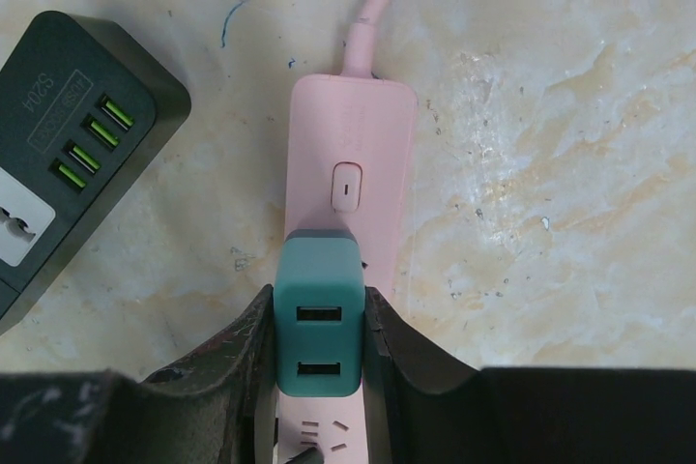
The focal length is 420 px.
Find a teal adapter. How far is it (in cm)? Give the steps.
Location: (320, 284)
Endpoints: (275, 313), (362, 313)
Size in the image = 362 - 275 = 87 px
Physical size ≈ 2.5 cm
Distance from the camera = focal length * physical size / size in the image = 420 * 2.5 / 87 = 12.1 cm
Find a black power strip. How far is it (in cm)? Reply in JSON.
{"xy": [84, 108], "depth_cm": 14.3}
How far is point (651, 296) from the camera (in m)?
0.196
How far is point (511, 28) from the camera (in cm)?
15.8
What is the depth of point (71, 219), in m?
0.158
